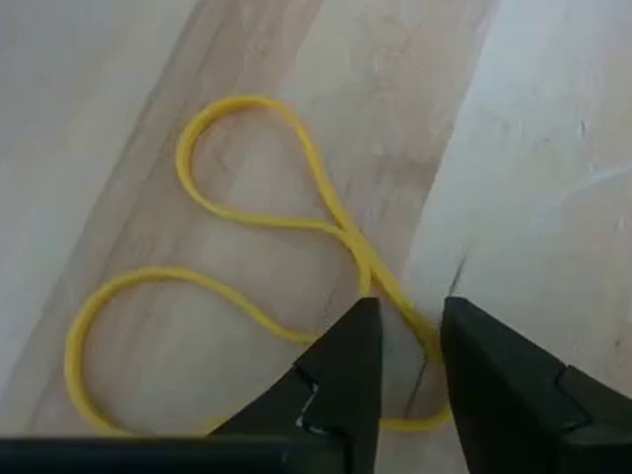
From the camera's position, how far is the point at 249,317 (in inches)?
4.08

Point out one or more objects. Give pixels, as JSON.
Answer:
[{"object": "yellow rubber band", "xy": [245, 103]}]

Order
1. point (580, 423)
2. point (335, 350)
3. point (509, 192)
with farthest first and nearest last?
point (509, 192), point (335, 350), point (580, 423)

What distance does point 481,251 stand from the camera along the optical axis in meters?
0.099

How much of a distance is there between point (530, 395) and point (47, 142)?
0.110 meters

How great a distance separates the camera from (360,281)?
10.2 cm

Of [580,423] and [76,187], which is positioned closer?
[580,423]

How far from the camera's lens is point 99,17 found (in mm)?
131

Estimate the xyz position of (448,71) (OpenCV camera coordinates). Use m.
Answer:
(0.028, -0.035, 0.111)

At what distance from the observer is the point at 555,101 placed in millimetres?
105

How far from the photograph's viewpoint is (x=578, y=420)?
2.34 inches

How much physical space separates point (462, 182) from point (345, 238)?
2.6 centimetres

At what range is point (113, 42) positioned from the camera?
0.128 meters

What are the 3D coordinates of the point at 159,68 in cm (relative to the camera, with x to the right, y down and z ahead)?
(-3.4, -3.7, 12.3)

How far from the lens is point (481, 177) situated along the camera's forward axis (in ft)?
0.339

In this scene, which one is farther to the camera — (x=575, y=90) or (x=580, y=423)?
(x=575, y=90)

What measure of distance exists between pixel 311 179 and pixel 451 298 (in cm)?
3.7

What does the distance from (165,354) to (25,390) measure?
0.027m
